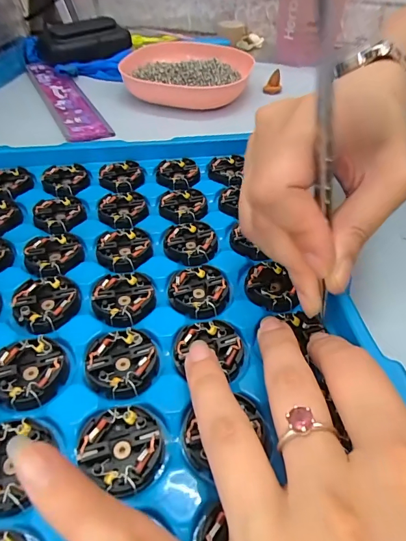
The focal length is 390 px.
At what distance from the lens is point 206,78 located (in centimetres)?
40.5

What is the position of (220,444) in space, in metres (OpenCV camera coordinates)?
(0.005, 0.054, 0.119)

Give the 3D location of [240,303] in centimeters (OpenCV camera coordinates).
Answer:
(2.0, 1.7, 20.1)

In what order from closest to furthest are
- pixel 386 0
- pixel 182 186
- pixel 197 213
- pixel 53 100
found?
pixel 197 213 → pixel 182 186 → pixel 53 100 → pixel 386 0

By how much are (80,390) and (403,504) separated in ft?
0.409

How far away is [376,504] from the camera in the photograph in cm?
9.0

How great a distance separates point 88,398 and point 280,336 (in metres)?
0.085

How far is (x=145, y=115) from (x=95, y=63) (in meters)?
0.127

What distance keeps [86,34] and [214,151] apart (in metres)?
0.285

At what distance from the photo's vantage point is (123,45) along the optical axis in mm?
485

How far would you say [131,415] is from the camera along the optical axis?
0.510 feet

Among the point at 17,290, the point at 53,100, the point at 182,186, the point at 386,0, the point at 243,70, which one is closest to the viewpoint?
the point at 17,290

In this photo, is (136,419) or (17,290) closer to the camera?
(136,419)

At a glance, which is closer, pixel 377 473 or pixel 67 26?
pixel 377 473

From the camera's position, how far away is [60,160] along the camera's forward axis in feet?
0.942

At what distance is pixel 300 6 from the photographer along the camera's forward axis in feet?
1.449

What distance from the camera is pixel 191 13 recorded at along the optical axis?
0.548m

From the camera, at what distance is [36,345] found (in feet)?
0.584

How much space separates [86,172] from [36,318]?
0.134m

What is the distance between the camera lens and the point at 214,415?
12.7 cm

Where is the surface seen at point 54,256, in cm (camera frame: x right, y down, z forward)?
(-8.6, -0.8, 22.4)

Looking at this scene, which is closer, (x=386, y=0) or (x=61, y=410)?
(x=61, y=410)

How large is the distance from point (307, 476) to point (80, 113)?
1.190 feet
